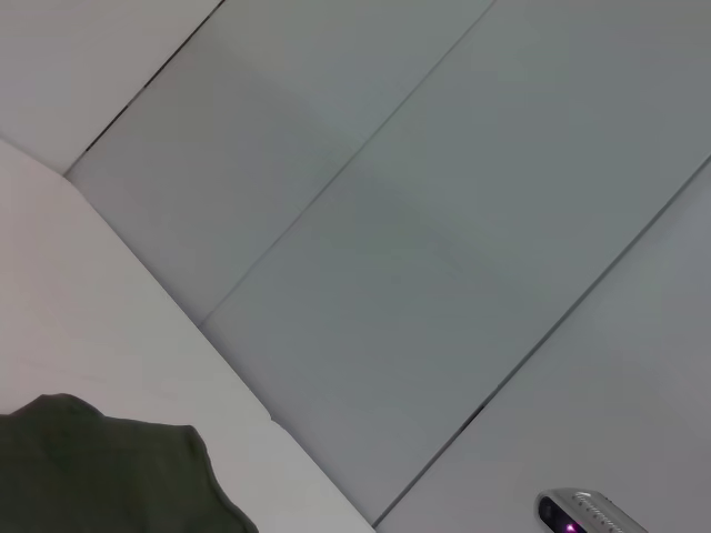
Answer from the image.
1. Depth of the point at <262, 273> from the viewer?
The camera is 1.003 meters from the point at <262, 273>.
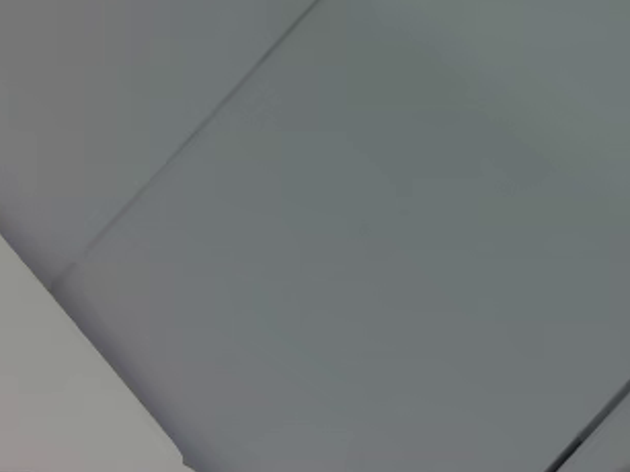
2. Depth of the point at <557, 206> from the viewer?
The camera is 0.897 meters from the point at <557, 206>.
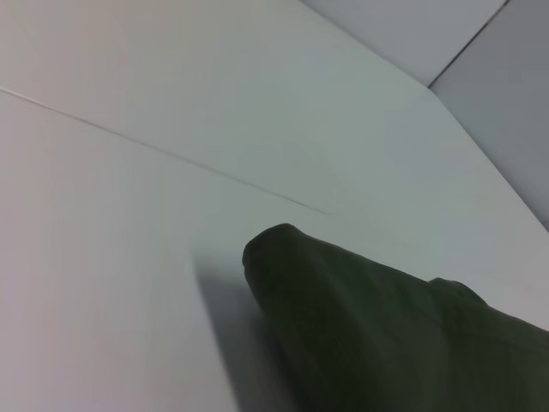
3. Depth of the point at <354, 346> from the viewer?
The camera is 0.213 meters from the point at <354, 346>.
